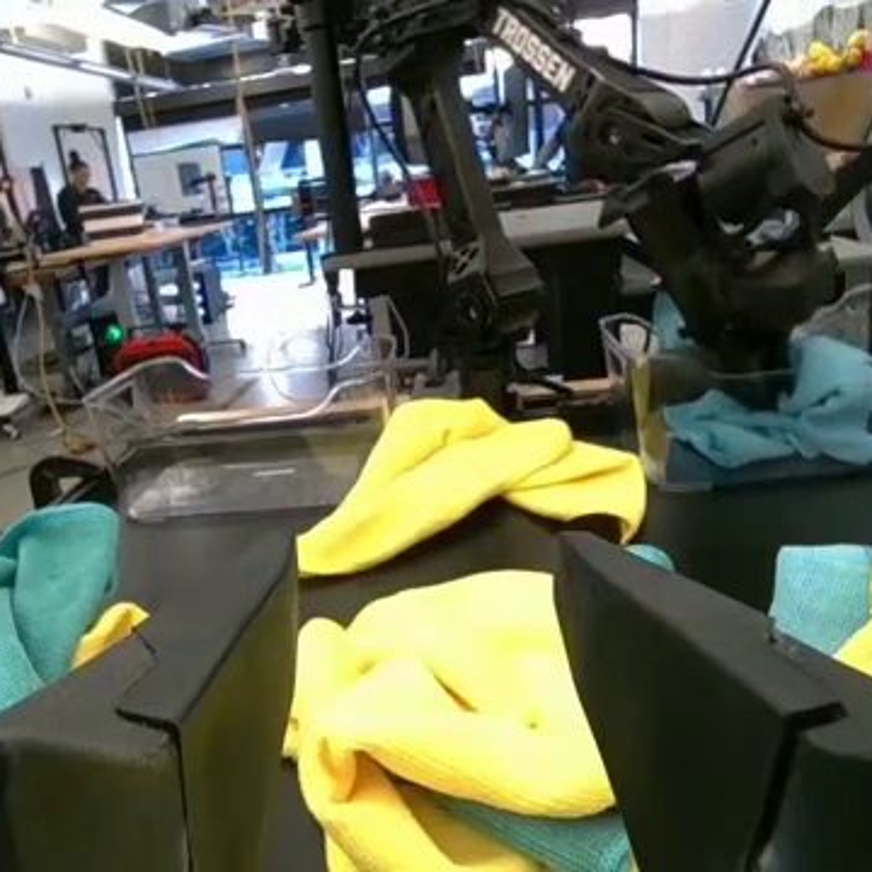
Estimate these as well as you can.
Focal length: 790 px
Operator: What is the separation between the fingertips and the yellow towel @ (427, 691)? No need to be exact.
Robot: 8 inches
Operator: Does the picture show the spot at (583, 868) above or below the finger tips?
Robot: below
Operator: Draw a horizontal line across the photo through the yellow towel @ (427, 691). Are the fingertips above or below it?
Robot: above
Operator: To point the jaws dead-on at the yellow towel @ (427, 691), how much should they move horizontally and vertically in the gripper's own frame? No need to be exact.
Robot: 1 inch to the right, then 5 inches down
